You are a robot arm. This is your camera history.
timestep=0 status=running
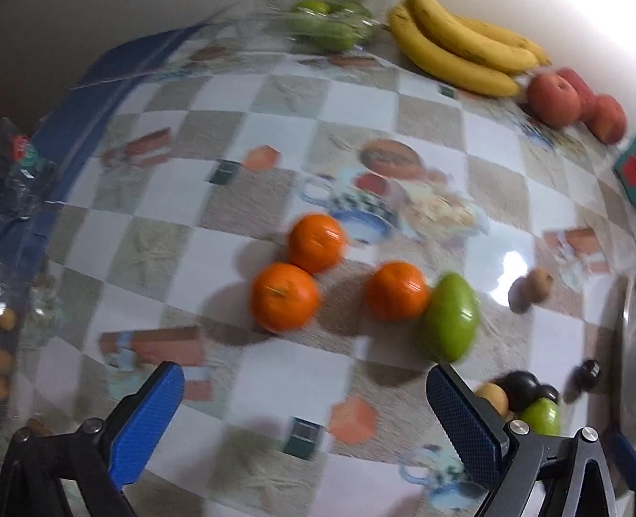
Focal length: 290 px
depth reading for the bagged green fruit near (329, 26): 25.0cm
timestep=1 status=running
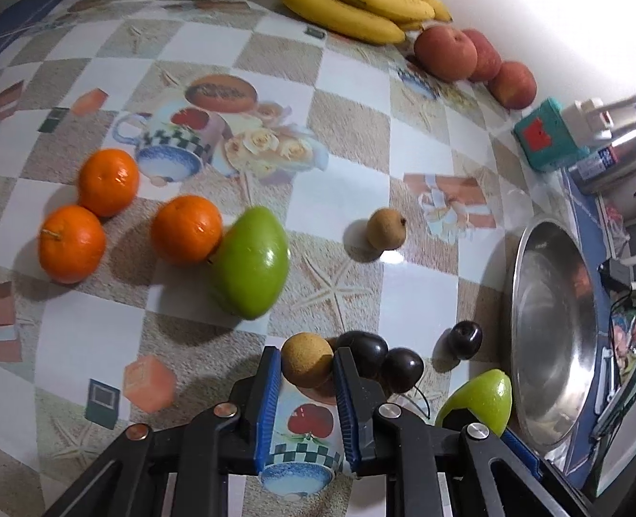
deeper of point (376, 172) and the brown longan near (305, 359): point (376, 172)
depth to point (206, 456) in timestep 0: 14.4cm
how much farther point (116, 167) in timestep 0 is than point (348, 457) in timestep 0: 8.8cm
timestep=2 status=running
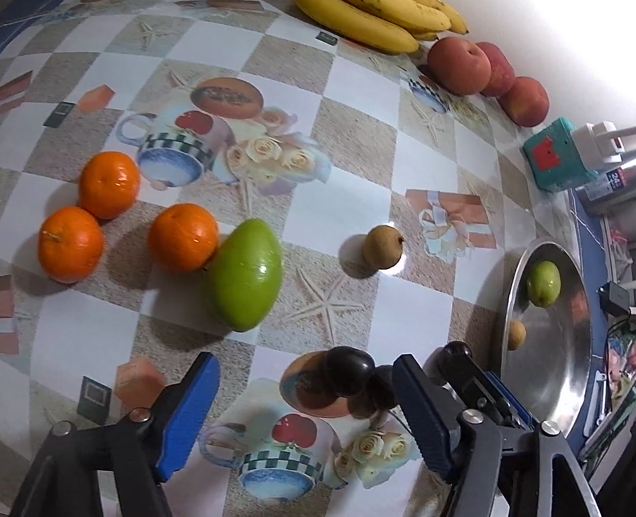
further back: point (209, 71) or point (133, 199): point (209, 71)
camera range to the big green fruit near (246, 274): 12.3cm
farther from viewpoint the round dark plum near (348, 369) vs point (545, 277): point (545, 277)
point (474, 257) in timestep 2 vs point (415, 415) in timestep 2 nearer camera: point (415, 415) in timestep 2
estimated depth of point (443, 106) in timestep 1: 25.2cm
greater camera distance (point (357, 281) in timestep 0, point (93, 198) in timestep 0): point (93, 198) in timestep 0
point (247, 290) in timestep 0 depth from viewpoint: 18.5cm
